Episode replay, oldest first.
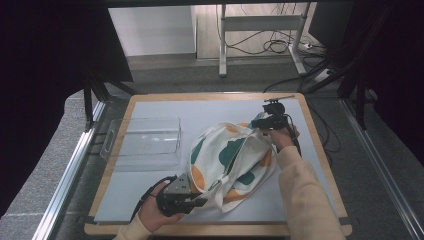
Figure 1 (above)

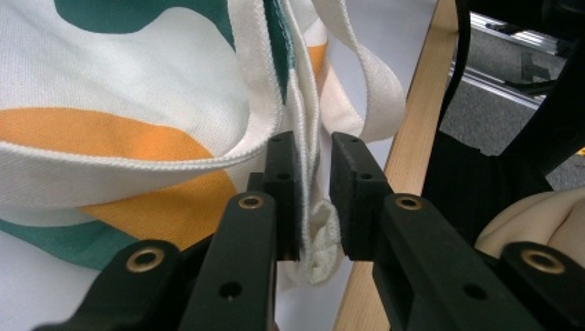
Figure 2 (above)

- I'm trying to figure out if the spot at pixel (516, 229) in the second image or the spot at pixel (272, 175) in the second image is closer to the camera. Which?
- The spot at pixel (272, 175) in the second image
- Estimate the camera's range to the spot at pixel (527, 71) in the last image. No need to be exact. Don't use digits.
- One hundred thirty-two centimetres
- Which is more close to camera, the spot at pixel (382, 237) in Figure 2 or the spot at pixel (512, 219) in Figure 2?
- The spot at pixel (382, 237) in Figure 2
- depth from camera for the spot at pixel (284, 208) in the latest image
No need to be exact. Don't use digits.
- Eight centimetres
